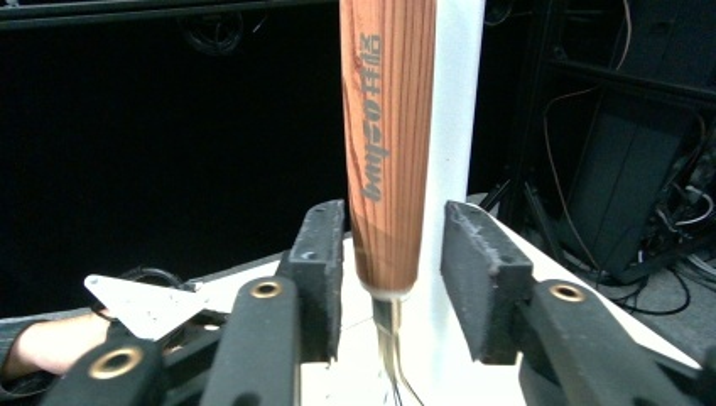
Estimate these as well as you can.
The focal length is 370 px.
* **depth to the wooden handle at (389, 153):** 9 cm
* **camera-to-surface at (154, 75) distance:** 93 cm
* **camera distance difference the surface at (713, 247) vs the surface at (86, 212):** 38 cm
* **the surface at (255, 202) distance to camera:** 121 cm
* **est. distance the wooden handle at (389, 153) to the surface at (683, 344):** 156 cm
